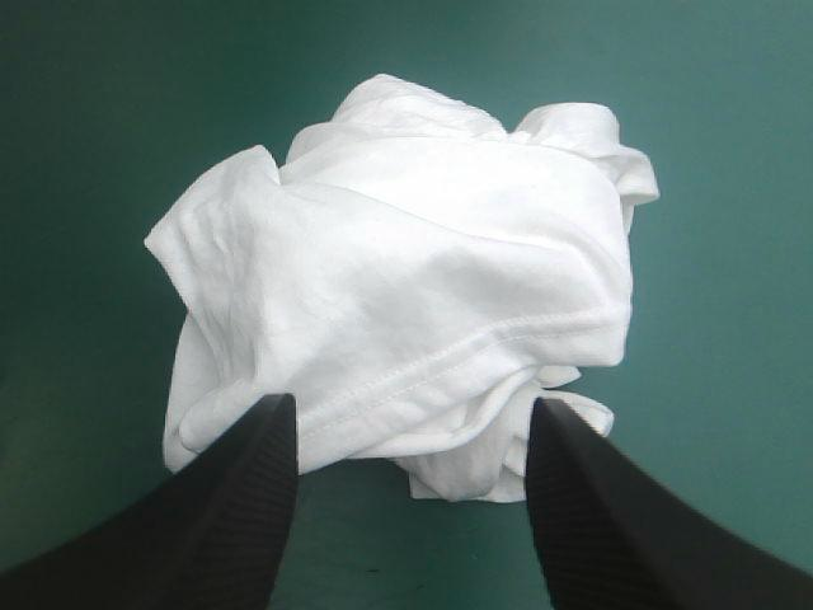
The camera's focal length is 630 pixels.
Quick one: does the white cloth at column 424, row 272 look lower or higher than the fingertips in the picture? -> higher
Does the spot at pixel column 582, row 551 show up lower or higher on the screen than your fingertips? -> lower
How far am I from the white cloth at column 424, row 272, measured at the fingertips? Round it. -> approx. 8 centimetres
